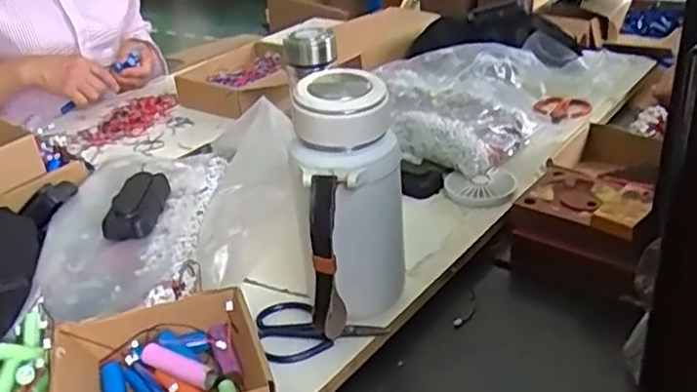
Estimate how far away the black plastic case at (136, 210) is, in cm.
72.5
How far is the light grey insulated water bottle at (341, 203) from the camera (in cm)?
57.9
